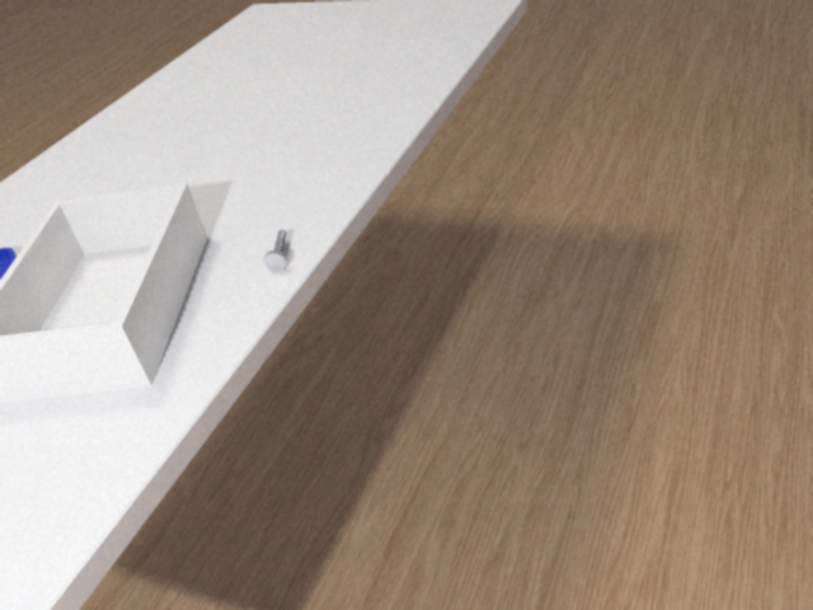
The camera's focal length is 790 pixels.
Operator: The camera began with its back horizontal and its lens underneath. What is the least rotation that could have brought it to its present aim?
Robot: About 52°.
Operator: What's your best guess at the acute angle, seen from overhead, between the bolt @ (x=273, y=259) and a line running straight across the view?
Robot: About 89°.
